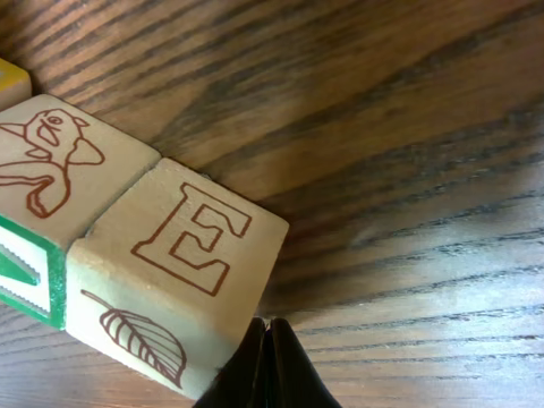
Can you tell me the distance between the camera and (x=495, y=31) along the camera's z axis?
0.163 ft

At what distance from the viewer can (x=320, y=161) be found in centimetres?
6.9

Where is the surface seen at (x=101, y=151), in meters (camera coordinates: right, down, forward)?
(-0.034, -0.010, 0.072)

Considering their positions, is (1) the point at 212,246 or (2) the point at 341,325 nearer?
(1) the point at 212,246

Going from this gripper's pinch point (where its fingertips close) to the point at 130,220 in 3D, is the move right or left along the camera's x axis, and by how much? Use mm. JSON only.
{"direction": "left", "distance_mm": 23}

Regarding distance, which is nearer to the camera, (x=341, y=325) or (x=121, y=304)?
(x=121, y=304)

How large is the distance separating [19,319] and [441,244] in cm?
16.7

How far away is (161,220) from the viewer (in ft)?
0.221

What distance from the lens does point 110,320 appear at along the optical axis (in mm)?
66

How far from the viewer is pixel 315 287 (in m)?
0.089

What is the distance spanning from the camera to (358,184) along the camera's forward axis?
0.069 metres

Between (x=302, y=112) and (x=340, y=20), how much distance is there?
0.016 m

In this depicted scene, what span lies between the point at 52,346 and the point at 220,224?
0.452 ft

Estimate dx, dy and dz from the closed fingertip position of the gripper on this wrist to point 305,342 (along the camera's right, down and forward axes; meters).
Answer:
(0.012, 0.004, 0.008)

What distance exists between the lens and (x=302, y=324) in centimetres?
9.9

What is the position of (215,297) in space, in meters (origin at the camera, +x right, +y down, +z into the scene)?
(-0.010, 0.016, 0.062)

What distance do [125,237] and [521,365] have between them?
0.090m

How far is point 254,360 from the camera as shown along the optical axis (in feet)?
0.226

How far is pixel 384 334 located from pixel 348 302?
1.4 centimetres

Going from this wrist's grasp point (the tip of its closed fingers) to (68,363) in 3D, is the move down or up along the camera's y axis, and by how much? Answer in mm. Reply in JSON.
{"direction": "down", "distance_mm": 39}

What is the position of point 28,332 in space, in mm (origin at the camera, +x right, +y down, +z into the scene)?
(-108, 57, 159)

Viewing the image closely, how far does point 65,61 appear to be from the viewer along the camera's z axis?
0.235 feet

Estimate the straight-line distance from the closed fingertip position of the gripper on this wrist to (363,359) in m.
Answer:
0.029

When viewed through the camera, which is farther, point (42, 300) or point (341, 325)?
point (341, 325)

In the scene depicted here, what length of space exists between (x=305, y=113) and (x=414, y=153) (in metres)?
0.020
